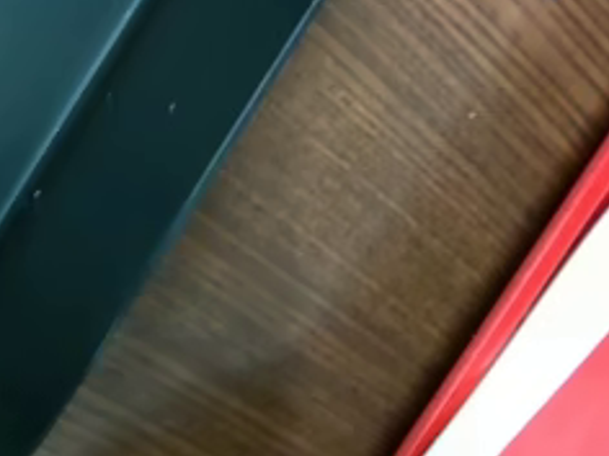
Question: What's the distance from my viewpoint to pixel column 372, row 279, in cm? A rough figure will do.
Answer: 17 cm

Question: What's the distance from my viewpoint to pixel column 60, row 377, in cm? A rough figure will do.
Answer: 10 cm

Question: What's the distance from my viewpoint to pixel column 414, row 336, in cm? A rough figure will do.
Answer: 18 cm

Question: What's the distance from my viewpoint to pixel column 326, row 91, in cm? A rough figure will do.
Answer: 16 cm

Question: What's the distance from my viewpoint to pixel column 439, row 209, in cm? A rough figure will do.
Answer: 18 cm

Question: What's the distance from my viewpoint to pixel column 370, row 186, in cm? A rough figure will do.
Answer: 17 cm

